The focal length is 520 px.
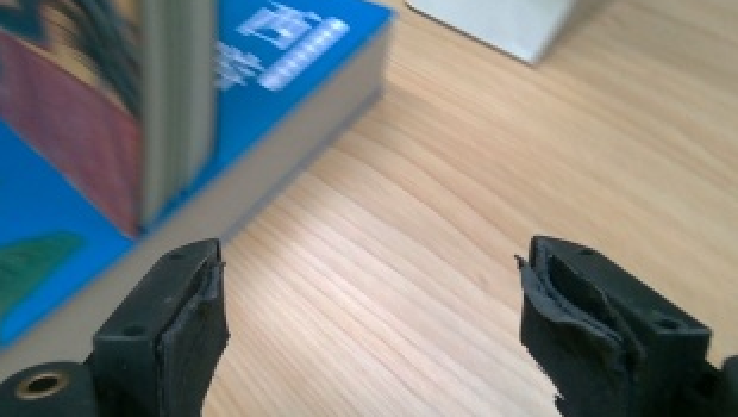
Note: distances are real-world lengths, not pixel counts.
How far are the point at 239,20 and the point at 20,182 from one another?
0.338ft

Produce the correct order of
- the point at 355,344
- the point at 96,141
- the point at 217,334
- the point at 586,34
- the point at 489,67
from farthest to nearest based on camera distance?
the point at 586,34
the point at 489,67
the point at 355,344
the point at 96,141
the point at 217,334

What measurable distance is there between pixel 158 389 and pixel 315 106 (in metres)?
0.141

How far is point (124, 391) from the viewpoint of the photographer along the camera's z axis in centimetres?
6.3

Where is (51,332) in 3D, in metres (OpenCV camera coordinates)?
(-0.080, 0.031, 0.123)

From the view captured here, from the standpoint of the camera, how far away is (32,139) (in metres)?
0.150

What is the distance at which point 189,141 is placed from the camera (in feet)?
0.452

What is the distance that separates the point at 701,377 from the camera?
0.223 feet

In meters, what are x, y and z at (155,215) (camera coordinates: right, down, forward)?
(-0.059, 0.002, 0.138)

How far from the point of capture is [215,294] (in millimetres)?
84

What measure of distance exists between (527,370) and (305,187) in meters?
0.101

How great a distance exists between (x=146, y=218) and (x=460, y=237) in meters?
0.108

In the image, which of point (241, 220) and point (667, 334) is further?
point (241, 220)

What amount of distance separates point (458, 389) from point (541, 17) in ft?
0.744

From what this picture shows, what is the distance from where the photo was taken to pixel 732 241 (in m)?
0.202

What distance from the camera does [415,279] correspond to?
0.176 meters

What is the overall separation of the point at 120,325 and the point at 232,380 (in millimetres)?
88

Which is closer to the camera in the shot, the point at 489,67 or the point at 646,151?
the point at 646,151

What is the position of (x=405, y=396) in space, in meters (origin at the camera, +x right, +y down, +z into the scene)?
(0.010, 0.055, 0.149)

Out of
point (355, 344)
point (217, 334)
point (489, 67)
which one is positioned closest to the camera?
point (217, 334)

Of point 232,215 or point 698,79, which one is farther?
point 698,79

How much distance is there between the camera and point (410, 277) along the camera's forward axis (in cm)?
17.7

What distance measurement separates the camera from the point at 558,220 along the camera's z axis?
201 mm
